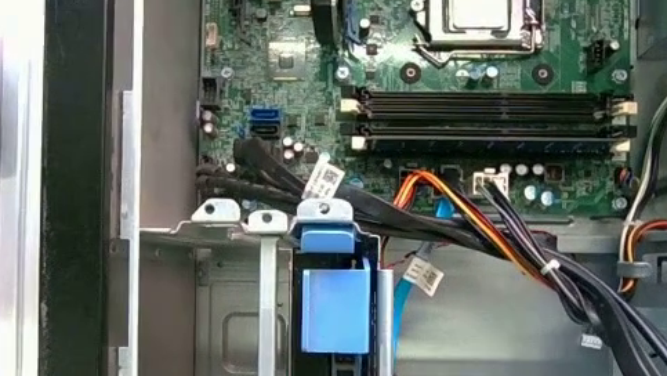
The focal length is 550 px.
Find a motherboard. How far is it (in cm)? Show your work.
Location: (460, 51)
Opposite edges: (202, 71), (630, 71)
Size in the image = 630 - 202 = 428 px
Actual size ≈ 24.3 cm
Distance = focal length × actual size / size in the image = 550 × 24.3 / 428 = 31.2 cm
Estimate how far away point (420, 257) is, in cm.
27.2
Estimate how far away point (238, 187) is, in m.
0.261
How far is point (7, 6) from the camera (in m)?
0.333
